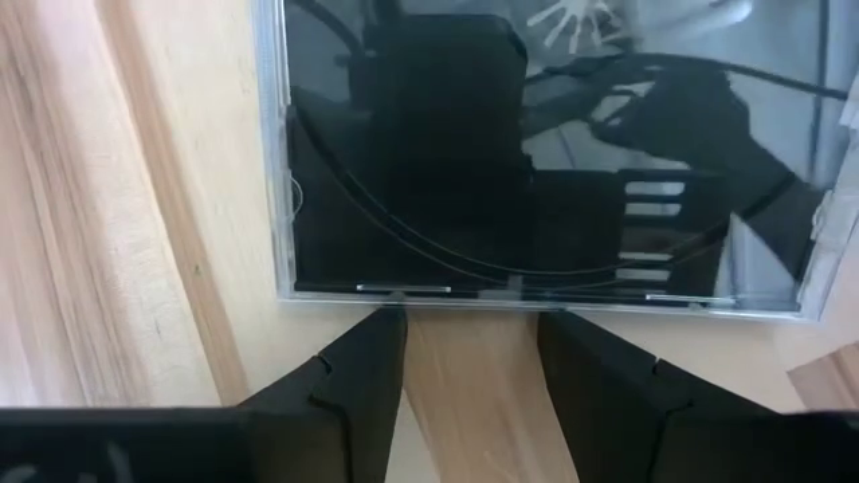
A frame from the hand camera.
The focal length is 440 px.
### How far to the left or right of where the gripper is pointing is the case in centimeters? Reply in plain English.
2.0 centimeters to the right to line up with the case.

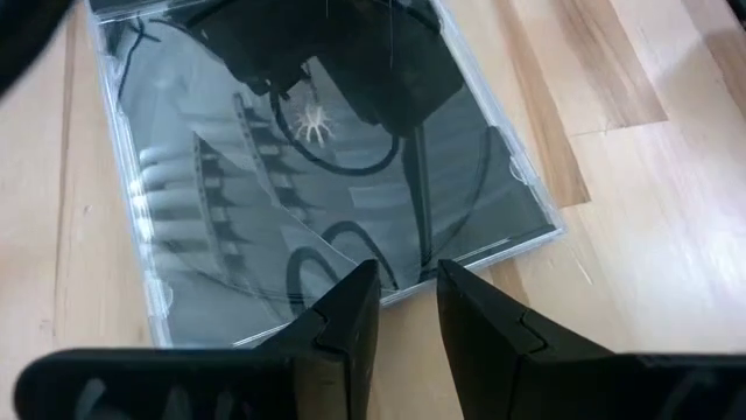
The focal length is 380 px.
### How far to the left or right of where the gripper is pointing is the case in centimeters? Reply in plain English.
3.0 centimeters to the left to line up with the case.

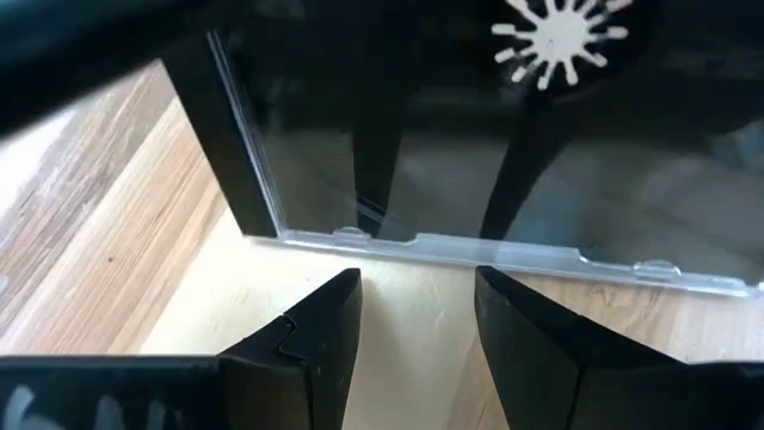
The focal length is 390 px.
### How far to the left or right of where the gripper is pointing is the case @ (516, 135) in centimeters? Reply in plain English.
1.6 centimeters to the right to line up with the case.

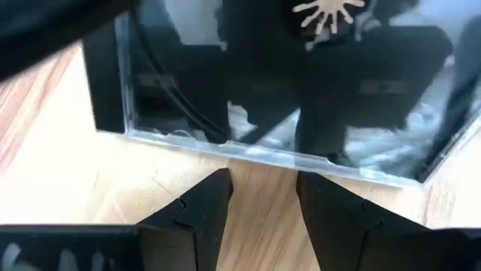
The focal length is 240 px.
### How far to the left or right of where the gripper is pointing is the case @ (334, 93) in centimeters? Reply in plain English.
2.4 centimeters to the right to line up with the case.

